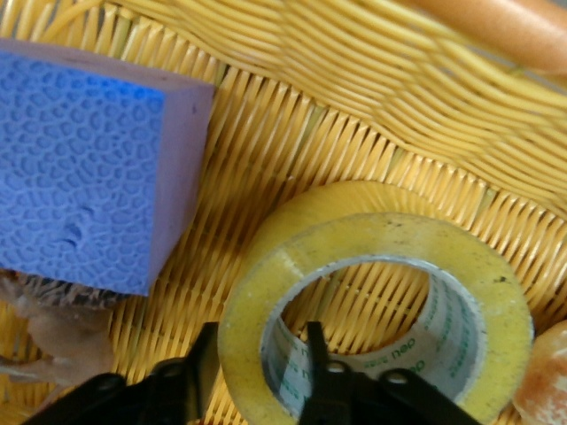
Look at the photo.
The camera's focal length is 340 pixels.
Query: distance the spot at pixel 221,74 and the tape at pixel 376,305
Answer in cm. Number only.
Result: 13.0
Query: Work out how far the spot at pixel 26,341 is from the spot at pixel 66,258. Answer in cm. Number only.
Result: 10.8
Query: What's the 3D distance the spot at pixel 519,255 to the spot at pixel 174,233 (cm)? Number only.
Result: 15.3
Query: What's the z-distance of the spot at pixel 174,233 from the camera (cm)? Number only.
Result: 12.4
